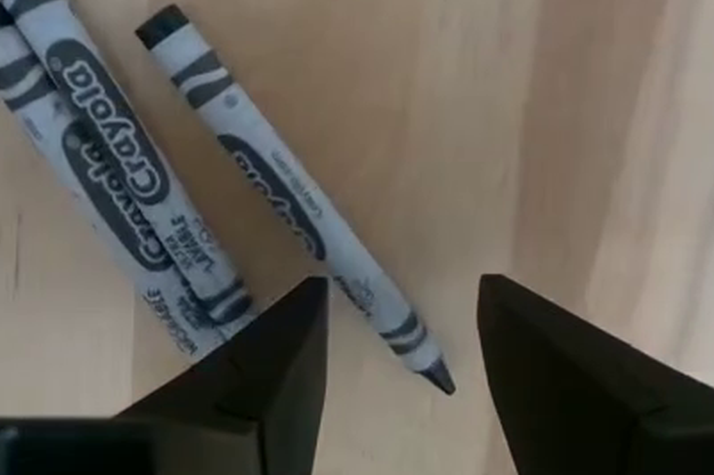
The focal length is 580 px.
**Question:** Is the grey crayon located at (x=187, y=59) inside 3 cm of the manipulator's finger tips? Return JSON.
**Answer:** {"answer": false}

